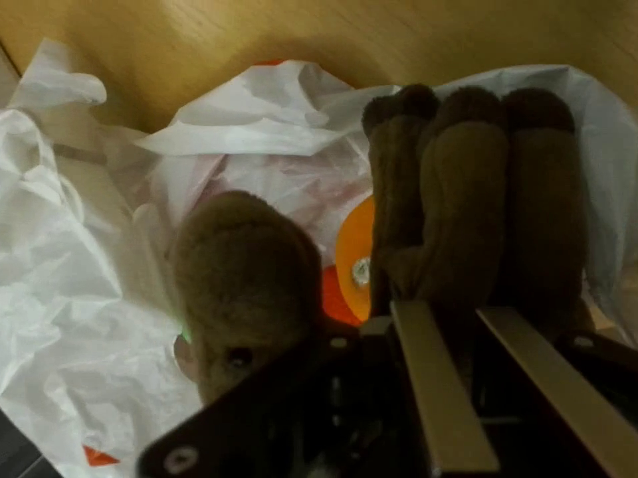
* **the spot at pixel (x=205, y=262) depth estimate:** 130 mm
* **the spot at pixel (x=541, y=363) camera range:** 102 mm
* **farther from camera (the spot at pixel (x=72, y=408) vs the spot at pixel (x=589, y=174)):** The spot at pixel (x=72, y=408)
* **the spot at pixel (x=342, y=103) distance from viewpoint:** 224 mm
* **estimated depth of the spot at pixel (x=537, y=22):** 184 mm
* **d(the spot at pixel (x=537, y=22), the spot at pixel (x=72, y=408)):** 283 mm
